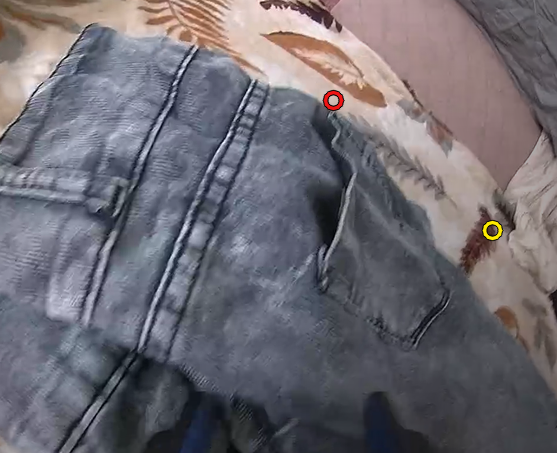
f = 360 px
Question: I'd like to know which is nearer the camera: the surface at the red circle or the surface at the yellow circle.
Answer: The surface at the red circle.

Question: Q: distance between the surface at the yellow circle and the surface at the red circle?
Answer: They're about 315 millimeters apart.

